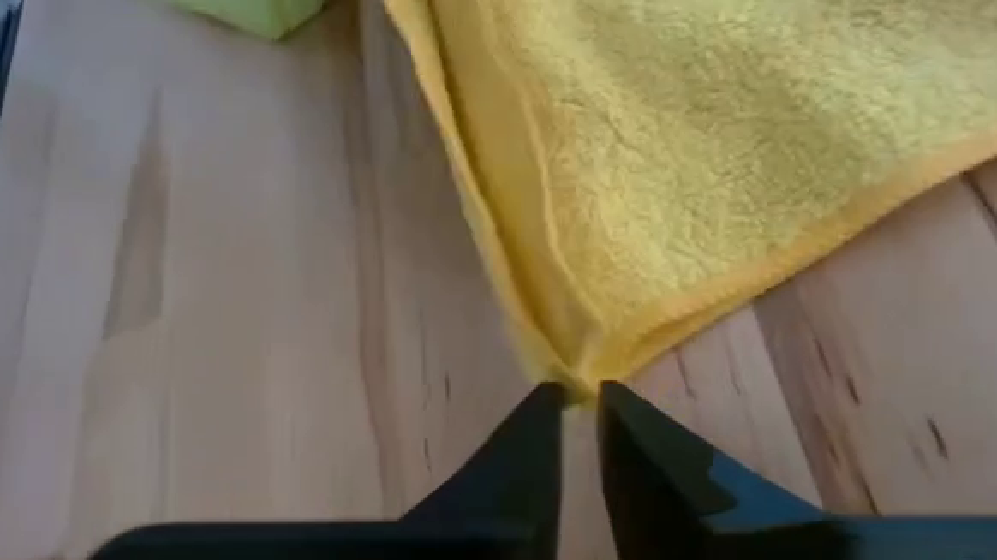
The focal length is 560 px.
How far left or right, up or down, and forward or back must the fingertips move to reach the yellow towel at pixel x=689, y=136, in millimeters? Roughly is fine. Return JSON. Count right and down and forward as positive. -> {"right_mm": 29, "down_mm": -48, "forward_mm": 43}
